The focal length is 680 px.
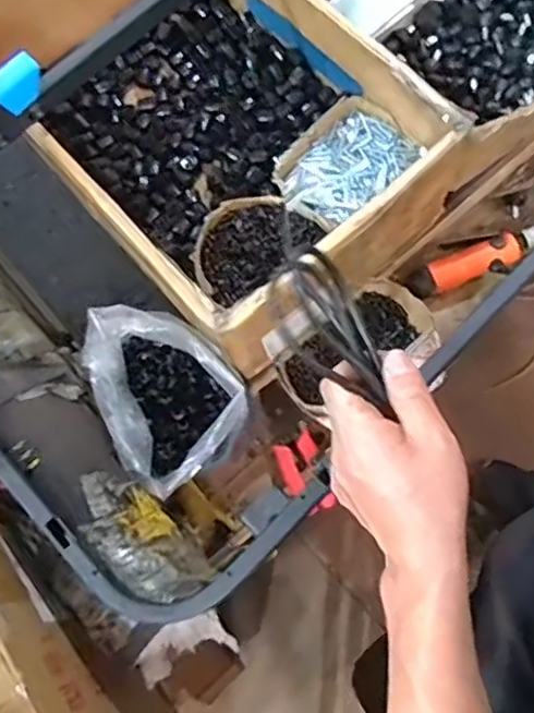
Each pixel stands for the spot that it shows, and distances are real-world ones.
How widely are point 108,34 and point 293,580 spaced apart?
3.386 ft

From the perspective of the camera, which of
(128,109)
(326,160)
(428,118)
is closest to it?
(428,118)

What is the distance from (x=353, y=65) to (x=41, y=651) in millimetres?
674

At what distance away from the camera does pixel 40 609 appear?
0.603 meters

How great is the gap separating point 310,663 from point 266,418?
0.751 meters

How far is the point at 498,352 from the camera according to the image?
4.669ft

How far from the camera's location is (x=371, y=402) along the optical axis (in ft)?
1.495

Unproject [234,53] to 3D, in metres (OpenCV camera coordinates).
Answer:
(-0.042, -0.404, 0.890)

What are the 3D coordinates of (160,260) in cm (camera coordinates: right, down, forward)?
(-10.2, -9.4, 66.2)

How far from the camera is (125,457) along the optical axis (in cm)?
66.1

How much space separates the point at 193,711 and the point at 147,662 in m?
0.392

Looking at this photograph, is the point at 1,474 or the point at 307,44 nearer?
the point at 1,474

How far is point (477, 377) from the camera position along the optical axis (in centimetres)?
141.3

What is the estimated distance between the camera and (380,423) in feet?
1.458

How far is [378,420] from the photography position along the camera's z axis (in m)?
0.445

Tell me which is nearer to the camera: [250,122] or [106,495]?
[106,495]

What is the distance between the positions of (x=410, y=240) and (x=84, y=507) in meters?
0.465

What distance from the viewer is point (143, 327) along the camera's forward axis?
2.238ft

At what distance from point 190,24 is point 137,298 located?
385 millimetres

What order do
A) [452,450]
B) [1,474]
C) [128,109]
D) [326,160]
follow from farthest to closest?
[128,109], [326,160], [1,474], [452,450]

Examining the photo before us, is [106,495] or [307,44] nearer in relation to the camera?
[106,495]

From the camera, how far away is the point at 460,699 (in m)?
0.396

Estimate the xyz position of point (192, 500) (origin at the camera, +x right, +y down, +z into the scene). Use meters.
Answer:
(-0.085, 0.167, 0.811)
